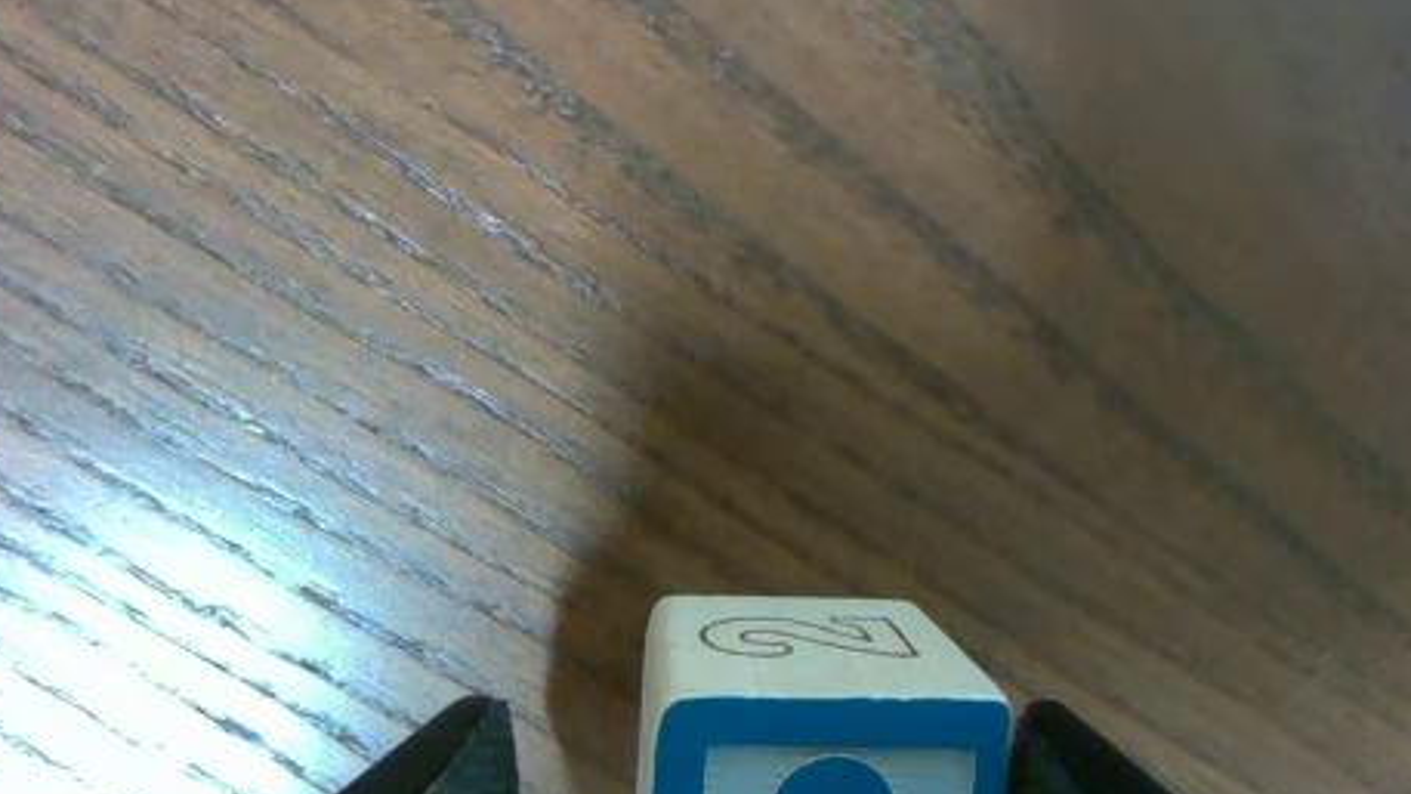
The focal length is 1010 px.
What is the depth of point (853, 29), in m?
0.110
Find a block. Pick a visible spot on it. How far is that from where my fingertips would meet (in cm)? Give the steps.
Where the fingertips would meet: pixel (742, 754), depth ≈ 9.5 cm
Block: pixel (822, 712), depth ≈ 8.1 cm
Ahead = object depth − fingertip depth = 8.1 − 9.5 = -1.4 cm
Right of the fingertips ≈ 0.7 cm
Down from the fingertips ≈ -0.9 cm
Straight-line distance = √(ahead² + right² + down²) = √((-1.4)² + 0.7² + (-0.9)²) = 1.8 cm
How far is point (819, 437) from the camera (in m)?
0.113
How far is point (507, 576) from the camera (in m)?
0.110
